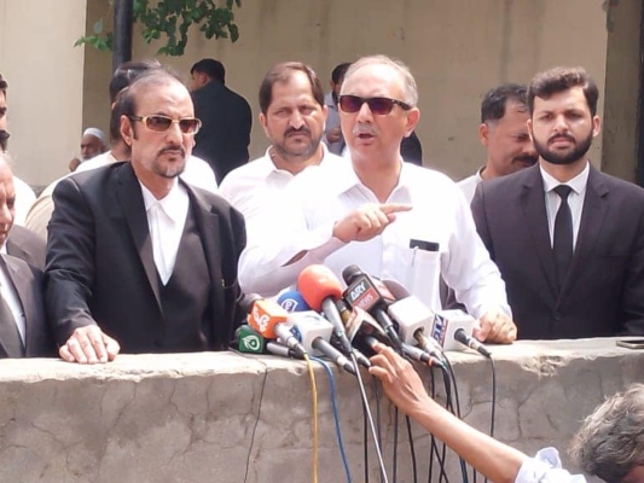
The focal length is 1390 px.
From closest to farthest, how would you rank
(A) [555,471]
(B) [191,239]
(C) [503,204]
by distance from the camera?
(A) [555,471] → (B) [191,239] → (C) [503,204]

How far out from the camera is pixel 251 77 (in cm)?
1021

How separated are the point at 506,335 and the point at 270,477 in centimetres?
92

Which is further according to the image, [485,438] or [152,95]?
[152,95]

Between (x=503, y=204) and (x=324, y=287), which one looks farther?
(x=503, y=204)

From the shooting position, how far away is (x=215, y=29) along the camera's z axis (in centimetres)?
907

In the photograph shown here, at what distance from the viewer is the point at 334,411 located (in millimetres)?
3928

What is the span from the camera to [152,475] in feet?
12.4

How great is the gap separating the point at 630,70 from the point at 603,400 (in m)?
4.57

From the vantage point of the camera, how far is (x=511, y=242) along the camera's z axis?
5014 millimetres

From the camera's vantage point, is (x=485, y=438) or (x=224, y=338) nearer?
(x=485, y=438)

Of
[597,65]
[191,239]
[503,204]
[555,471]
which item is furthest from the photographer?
[597,65]

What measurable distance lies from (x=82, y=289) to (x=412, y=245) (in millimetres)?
1057

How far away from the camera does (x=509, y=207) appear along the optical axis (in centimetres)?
508

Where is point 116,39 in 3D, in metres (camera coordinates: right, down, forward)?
(-1.33, -1.31, 8.99)

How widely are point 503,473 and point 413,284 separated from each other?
96cm

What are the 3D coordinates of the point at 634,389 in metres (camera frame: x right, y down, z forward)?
(0.83, 0.39, 3.66)

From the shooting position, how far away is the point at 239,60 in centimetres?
1023

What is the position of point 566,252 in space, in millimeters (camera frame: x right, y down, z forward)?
(875, 41, 4960)

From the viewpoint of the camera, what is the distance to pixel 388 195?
14.9 feet

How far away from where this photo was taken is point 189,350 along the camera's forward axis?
4.28 m

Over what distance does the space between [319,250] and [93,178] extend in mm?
756

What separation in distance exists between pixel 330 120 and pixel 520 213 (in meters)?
3.65
